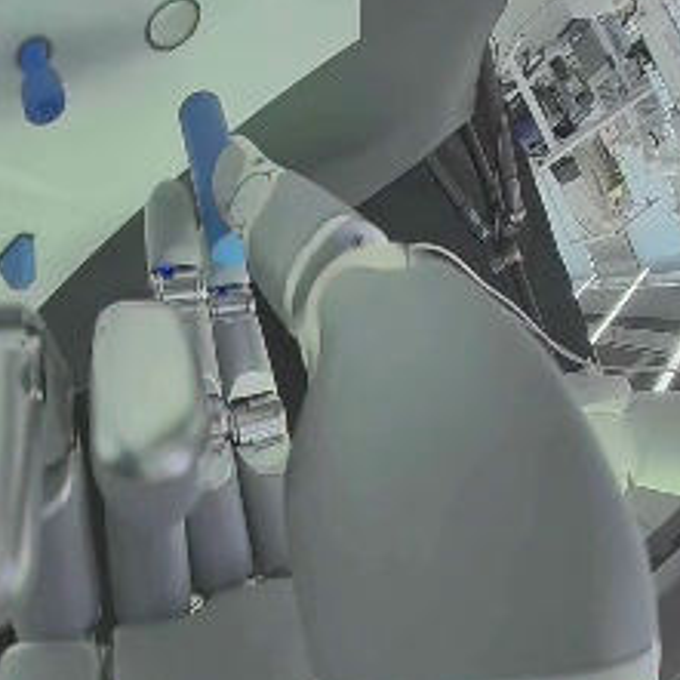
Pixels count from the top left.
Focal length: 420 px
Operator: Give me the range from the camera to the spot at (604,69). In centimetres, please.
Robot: 271 centimetres
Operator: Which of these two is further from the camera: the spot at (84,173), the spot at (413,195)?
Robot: the spot at (413,195)
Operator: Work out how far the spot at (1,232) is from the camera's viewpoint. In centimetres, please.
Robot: 15 centimetres
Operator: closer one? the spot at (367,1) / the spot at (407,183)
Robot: the spot at (367,1)
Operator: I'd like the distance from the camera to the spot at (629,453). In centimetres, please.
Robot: 38 centimetres
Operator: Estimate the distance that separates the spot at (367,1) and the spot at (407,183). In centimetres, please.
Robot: 46 centimetres
